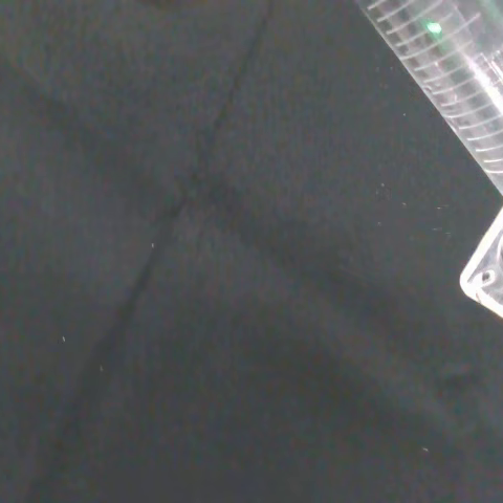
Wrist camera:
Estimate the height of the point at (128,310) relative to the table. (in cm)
0.0 cm
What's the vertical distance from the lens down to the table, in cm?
25.0 cm
